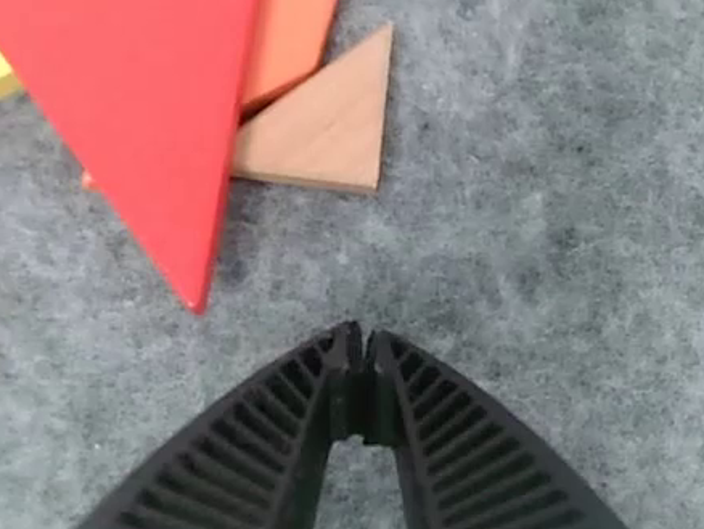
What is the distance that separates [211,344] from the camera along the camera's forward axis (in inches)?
5.37

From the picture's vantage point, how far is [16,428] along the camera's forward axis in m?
0.133

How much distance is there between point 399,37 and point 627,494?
0.101m

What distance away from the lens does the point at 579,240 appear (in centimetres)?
14.4

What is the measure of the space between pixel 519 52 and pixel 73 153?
0.089m

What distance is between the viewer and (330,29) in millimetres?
143

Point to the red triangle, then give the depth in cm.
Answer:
[147,39], 12.6 cm

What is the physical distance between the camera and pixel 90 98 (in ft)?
0.410

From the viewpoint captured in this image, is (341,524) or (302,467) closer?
(302,467)

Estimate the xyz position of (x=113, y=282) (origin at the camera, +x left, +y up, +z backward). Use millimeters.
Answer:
(43, -3, -136)

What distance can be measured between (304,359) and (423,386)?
2.0 centimetres

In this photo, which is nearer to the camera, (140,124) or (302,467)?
(302,467)

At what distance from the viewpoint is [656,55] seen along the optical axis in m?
0.149

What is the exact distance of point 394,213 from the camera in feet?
0.462

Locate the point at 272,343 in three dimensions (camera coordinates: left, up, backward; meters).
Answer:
(0.015, -0.015, -0.137)

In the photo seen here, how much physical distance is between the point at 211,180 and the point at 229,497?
0.055 meters

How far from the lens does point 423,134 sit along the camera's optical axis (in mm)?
143
